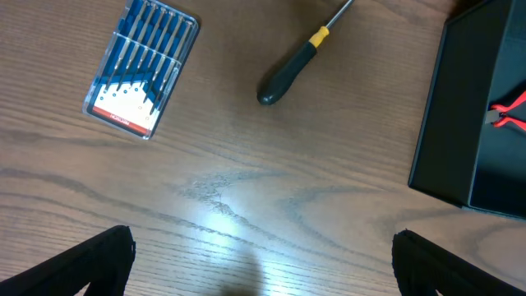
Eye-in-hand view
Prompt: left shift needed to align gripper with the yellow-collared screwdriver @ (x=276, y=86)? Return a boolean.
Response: false

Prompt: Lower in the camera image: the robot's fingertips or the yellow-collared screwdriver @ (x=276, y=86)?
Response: The robot's fingertips.

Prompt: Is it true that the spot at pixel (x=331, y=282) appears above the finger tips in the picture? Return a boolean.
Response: False.

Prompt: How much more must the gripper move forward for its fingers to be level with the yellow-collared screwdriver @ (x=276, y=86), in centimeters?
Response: Approximately 19.2 centimeters.

